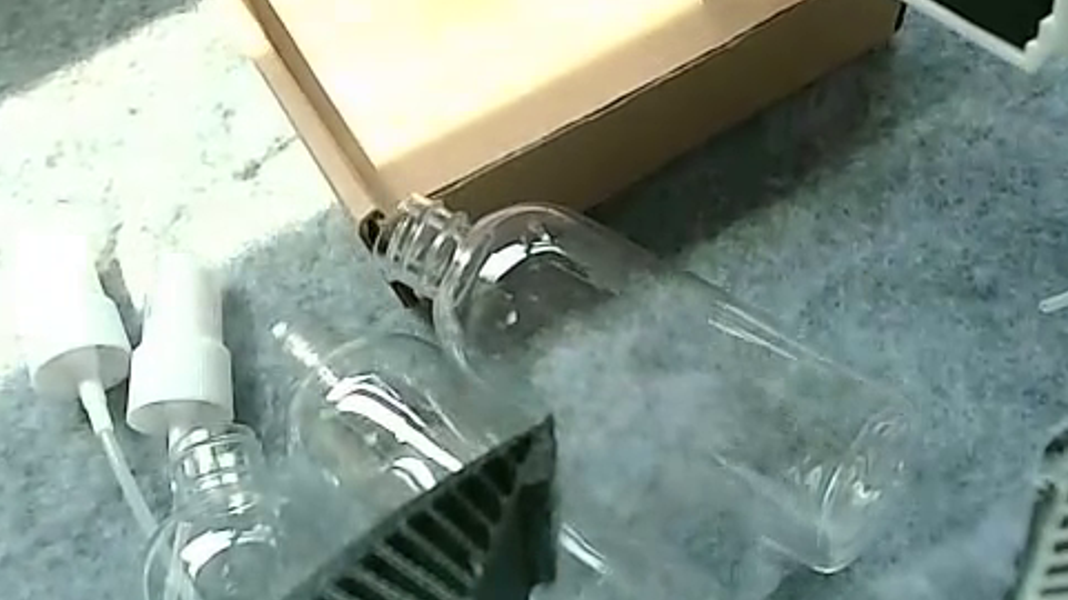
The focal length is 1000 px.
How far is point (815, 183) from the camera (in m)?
0.251
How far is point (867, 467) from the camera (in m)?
0.220
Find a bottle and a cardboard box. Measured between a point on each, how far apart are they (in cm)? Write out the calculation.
Bottle: at (709, 430), depth ≈ 22.7 cm
Cardboard box: at (458, 27), depth ≈ 28.4 cm
Gap across the image ≈ 12.5 cm
Depth gap = 28.4 - 22.7 = 5.7 cm
Distance = √(gap across the image² + depth gap²) = √(12.5² + 5.7²) = 13.7 cm
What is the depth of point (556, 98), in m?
0.270
